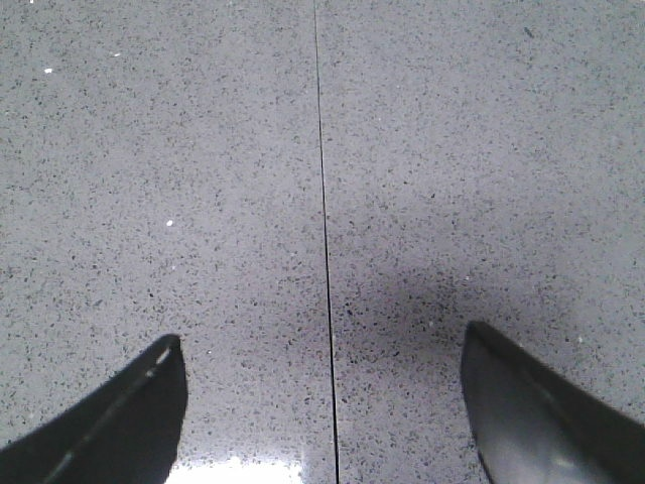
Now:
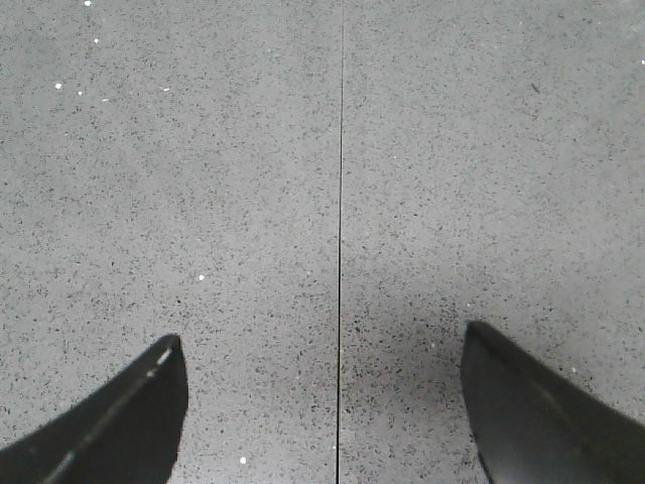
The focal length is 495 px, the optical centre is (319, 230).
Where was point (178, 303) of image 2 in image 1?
[151, 296]
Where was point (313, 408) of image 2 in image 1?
[307, 401]
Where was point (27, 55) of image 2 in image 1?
out of view
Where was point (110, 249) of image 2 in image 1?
[69, 242]
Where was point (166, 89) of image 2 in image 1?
[117, 54]
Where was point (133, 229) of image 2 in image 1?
[93, 217]
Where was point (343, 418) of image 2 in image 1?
[339, 409]
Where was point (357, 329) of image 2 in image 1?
[349, 312]
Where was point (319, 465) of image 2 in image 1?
[317, 460]
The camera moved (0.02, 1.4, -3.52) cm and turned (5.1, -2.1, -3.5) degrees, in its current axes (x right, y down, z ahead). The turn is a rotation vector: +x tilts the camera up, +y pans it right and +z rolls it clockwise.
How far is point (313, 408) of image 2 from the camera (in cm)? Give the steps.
Same point in image 1: (307, 401)
Lens distortion: small
Corrected for the turn = (307, 401) rotated by (-5.1, 2.1, 3.5) degrees = (313, 451)
Disparity in y = 451 - 408 = 43 px
Pixels from centre = 451 - 230 = 221 px
Depth = (focal length * move down - pixels from centre * move ahead) / disparity = (495 * 1.4 - 221 * (-3.52)) / 43 = (693 - (-777.92)) / 43 = 1470.92 / 43 = 34.2 cm
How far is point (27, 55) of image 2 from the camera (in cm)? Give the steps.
Same point in image 1: out of view, so can't triangulate
Estimated depth: about 45.4 cm
